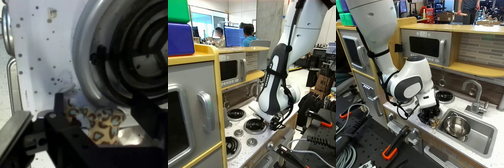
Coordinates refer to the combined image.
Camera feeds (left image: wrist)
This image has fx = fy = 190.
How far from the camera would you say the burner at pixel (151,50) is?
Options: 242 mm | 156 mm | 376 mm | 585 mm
156 mm
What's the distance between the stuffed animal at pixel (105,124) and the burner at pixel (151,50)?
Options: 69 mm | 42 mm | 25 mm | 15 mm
69 mm
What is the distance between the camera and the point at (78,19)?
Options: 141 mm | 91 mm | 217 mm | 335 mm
141 mm
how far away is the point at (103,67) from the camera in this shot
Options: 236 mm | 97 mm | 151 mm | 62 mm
151 mm
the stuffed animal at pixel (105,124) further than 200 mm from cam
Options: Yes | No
No
